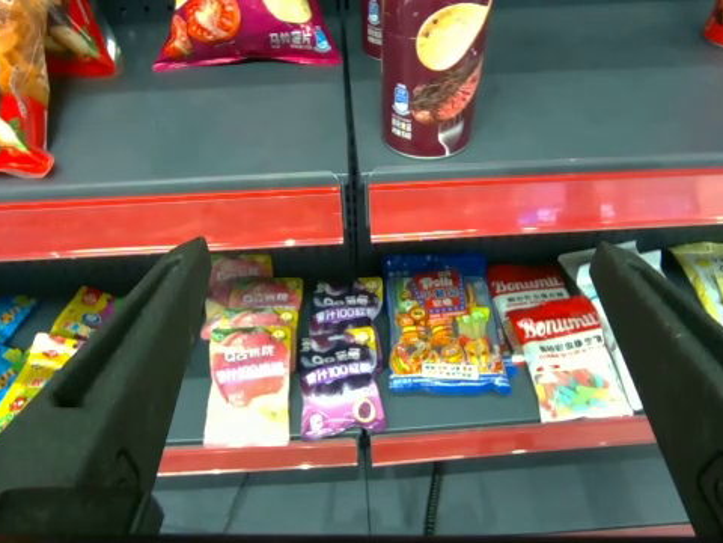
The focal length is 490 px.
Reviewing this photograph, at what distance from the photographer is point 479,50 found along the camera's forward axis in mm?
311

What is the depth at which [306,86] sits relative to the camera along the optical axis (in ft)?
1.42

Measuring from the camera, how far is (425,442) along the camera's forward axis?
649 mm

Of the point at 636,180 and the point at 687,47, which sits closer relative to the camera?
the point at 636,180

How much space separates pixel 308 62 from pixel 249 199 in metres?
0.19

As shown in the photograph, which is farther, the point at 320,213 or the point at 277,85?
the point at 277,85

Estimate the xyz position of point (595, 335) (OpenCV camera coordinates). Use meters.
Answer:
(0.327, 0.090, 0.683)

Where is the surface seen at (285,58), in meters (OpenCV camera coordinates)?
(-0.069, -0.195, 0.458)

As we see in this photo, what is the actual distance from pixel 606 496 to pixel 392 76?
663 millimetres

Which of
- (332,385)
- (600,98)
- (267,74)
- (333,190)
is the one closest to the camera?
(333,190)

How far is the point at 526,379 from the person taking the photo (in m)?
0.68

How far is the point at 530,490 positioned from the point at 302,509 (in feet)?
1.06

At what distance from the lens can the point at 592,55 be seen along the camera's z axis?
0.47m

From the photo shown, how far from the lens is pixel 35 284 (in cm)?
85.4

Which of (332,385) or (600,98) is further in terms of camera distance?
(332,385)

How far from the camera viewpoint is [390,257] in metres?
0.79

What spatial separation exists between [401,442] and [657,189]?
1.448ft

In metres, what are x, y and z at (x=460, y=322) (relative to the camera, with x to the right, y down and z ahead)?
(0.142, 0.073, 0.708)

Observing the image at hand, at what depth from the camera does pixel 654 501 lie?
0.70 meters

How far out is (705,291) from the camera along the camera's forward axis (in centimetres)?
76.3

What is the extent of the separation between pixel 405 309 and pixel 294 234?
15.86 inches

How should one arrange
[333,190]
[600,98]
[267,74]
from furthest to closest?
[267,74] > [600,98] > [333,190]

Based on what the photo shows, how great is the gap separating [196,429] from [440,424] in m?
0.32
